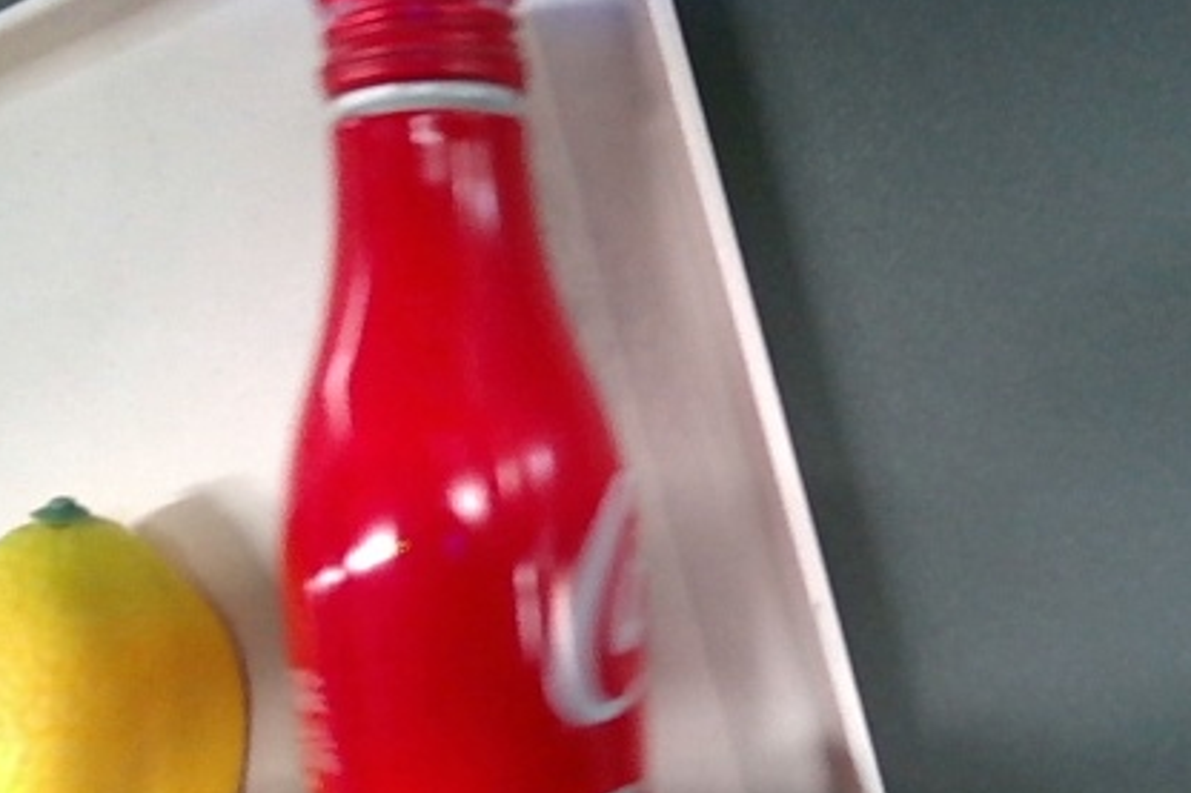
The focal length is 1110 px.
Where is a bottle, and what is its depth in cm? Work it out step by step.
Pixel: (479, 662)
Edge pixels: (286, 570), (640, 556)
Span in pixels = sqrt((640 - 286)**2 + (570 - 556)**2) = 354 px
Physical span ~ 4.8 cm
Distance = focal length * physical span / span in pixels = 1110 * 4.8 / 354 = 15.1 cm
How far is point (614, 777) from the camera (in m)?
0.15
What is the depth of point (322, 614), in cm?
14.3
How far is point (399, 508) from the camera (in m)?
0.14
